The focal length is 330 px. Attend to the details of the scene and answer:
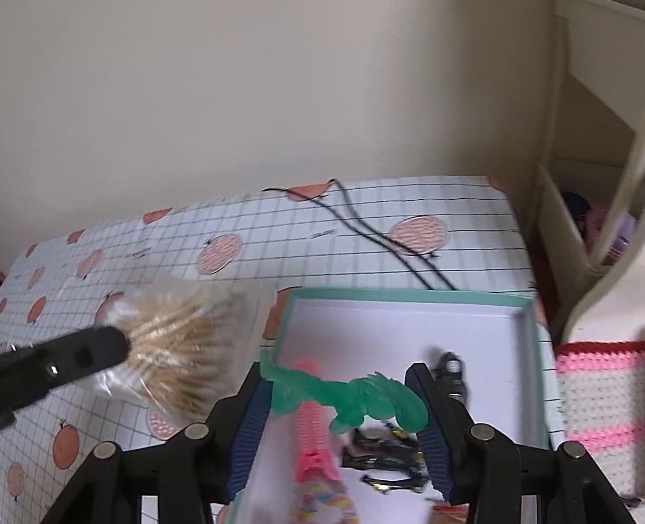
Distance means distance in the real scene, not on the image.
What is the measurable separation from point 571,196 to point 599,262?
19.4cm

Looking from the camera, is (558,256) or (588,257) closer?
(588,257)

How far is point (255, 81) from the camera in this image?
1.307 feet

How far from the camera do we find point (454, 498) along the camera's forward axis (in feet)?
0.189

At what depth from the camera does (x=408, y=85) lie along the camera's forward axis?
372 mm

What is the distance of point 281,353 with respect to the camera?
301mm

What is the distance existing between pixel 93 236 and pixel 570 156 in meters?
0.891

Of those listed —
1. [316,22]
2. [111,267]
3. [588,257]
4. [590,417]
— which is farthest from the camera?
[111,267]

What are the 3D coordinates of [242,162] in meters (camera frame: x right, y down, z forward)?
(-0.127, -0.160, 0.490)

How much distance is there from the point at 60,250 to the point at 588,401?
3.119 ft

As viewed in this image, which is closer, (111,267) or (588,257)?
(588,257)

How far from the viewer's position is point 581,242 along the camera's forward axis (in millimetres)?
286

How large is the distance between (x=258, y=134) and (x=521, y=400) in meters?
0.469

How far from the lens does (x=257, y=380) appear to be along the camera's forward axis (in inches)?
3.83

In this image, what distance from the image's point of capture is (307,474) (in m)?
0.211

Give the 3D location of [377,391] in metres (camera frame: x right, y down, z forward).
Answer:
(0.017, 0.040, 0.095)

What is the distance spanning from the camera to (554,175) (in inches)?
15.64
